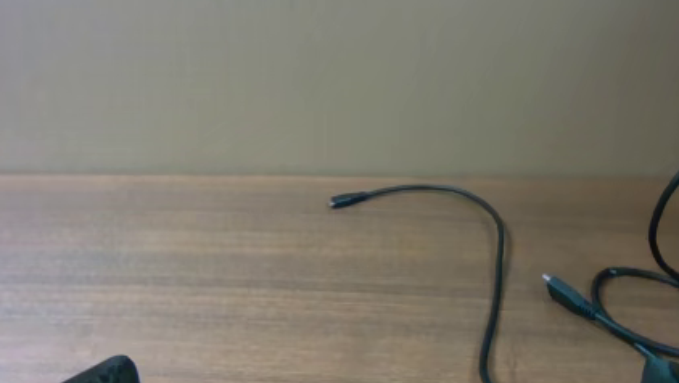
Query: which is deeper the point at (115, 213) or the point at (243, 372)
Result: the point at (115, 213)
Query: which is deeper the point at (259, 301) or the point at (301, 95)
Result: the point at (301, 95)
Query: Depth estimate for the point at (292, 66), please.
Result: 60.2 cm
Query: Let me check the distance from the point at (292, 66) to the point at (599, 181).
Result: 38.1 cm
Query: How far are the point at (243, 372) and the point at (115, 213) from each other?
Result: 30.9 cm
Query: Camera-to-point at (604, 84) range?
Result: 55.3 cm
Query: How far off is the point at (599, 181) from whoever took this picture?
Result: 58.3 cm
